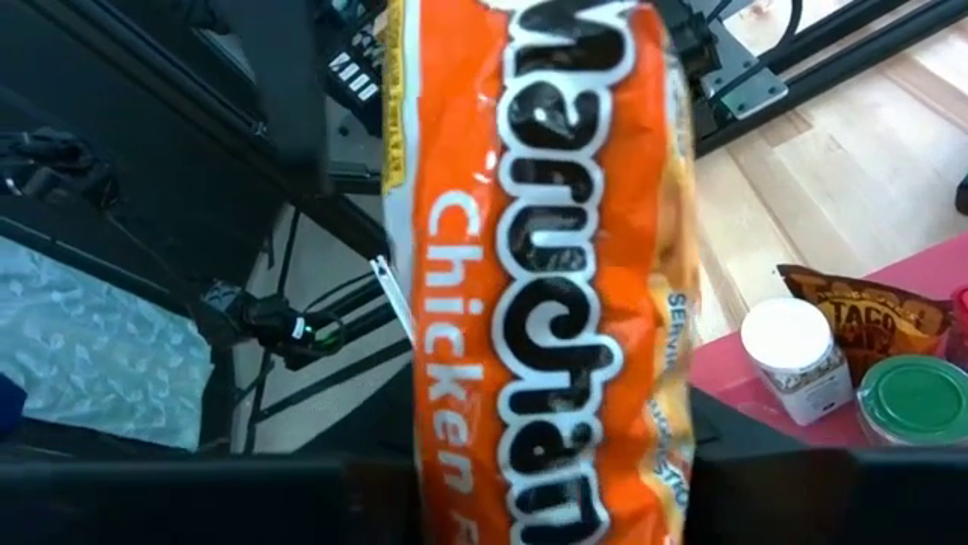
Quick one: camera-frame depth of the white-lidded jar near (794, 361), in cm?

Somewhere near 27.3 centimeters.

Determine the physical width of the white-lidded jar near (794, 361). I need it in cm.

Something like 4.5 centimeters.

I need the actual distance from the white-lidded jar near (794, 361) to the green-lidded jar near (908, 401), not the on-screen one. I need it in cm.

Estimated: 5.1 centimeters.

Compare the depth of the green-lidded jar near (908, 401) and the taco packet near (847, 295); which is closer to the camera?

Should be the green-lidded jar.

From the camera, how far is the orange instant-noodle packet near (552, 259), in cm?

Around 5.5 centimeters.

